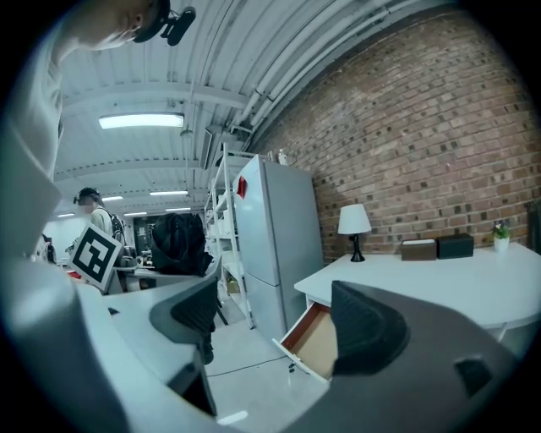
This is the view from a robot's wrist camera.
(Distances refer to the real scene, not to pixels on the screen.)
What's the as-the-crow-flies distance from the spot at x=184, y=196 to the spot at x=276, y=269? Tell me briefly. Best guess: 4.74 metres.
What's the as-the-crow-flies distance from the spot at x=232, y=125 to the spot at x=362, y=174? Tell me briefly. Best guess: 1.85 metres.
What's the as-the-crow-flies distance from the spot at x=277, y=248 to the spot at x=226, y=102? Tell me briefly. Best guess: 1.92 metres.
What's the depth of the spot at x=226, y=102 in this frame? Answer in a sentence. The camera is 1.33 metres from the spot at x=226, y=102.
